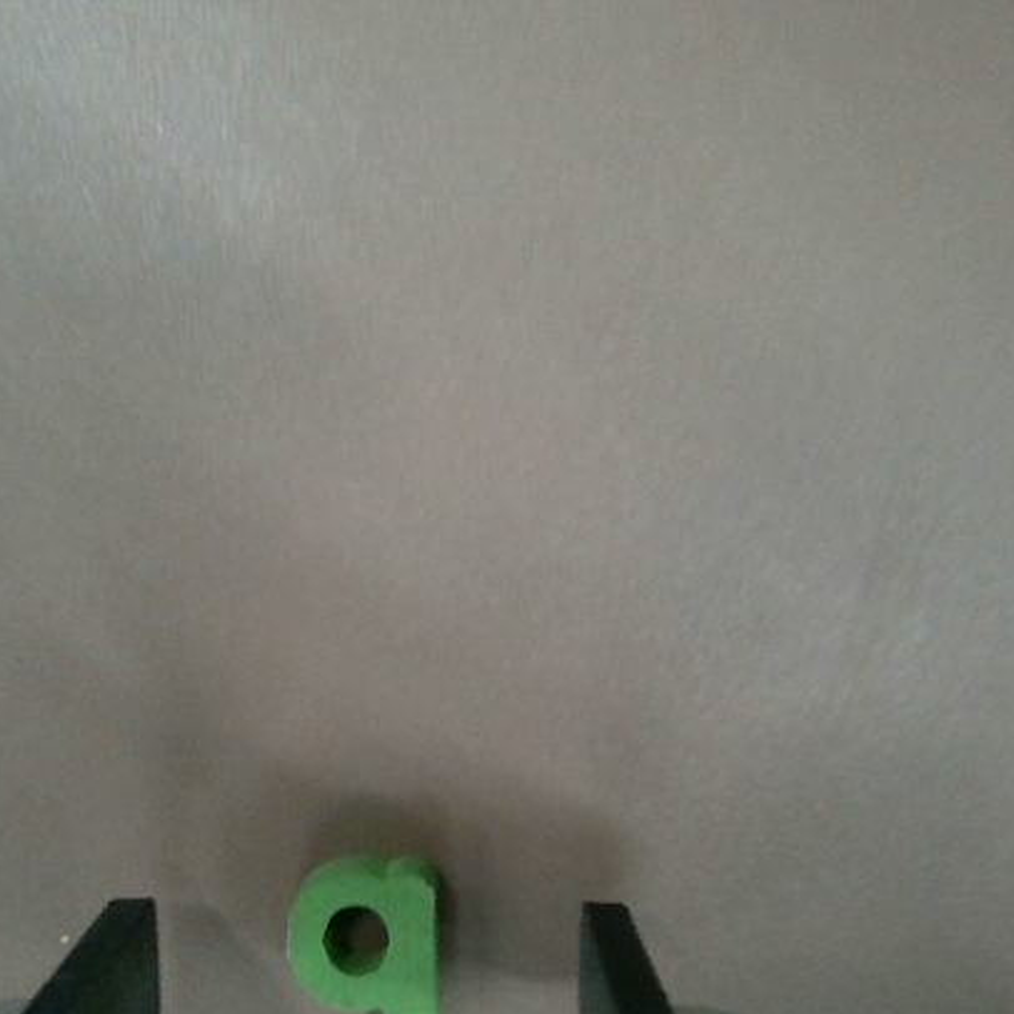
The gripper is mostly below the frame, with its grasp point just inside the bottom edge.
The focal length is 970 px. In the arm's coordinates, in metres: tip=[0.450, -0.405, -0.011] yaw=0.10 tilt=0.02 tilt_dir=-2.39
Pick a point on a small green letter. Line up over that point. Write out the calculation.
Small green letter: pixel (355, 900)
Where the gripper would land: (366, 976)
Offset right in the image: about 0.000 m
Offset up in the image: about 0.020 m
Image right, in the arm's axes = (cos(yaw), sin(yaw)) = (cos(0.10), sin(0.10)) = (0.995, 0.100)
Image up, in the arm's axes = (-sin(yaw), cos(yaw)) = (-0.100, 0.995)
Move = offset right * image right + offset up * image up = 0.000 * (0.995, 0.100) + 0.020 * (-0.100, 0.995) = (-0.002, 0.020) m
Goal = tip + move = (0.450, -0.405) + (-0.002, 0.020) = (0.448, -0.385) m
Distance to move = sqrt((-0.002)^2 + 0.020^2) = 0.02010 m
Lined up before the move (within 0.02 m)? 0.02010 >= 0.02, so no
